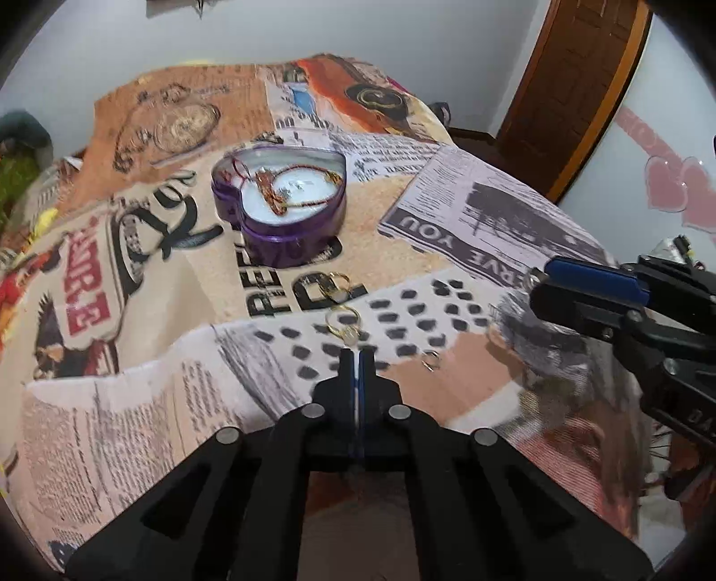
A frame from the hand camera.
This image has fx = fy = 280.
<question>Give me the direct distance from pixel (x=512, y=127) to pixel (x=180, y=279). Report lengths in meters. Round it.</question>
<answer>~2.20m</answer>
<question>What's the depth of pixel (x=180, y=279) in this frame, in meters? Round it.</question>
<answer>~0.14m</answer>
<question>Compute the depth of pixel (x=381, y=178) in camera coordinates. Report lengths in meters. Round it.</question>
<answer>~0.23m</answer>
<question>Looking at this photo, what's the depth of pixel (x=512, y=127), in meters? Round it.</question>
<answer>~1.53m</answer>
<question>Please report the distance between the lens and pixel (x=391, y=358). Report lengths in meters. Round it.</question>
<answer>~0.14m</answer>
